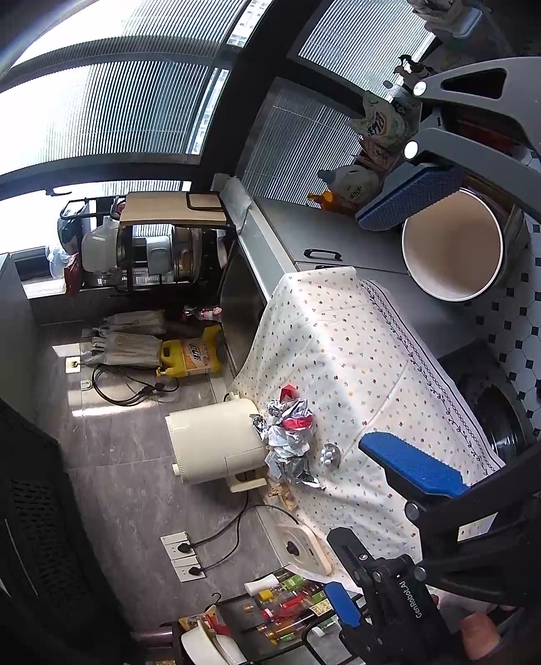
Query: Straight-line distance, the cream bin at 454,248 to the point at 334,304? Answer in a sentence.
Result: My estimate is 0.399 meters.
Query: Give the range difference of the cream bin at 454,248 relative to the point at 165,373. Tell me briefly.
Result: -0.273 meters, approximately.
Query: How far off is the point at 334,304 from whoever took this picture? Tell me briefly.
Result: About 0.496 meters from the camera.
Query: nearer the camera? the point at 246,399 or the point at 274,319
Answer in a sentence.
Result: The point at 274,319 is nearer.
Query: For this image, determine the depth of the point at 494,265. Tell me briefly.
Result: 0.475 meters from the camera.
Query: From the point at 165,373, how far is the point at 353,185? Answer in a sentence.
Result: They're about 0.988 meters apart.
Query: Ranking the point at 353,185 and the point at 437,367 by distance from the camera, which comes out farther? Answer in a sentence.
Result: I'd go with the point at 353,185.
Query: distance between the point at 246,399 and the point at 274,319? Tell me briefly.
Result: ~0.288 meters
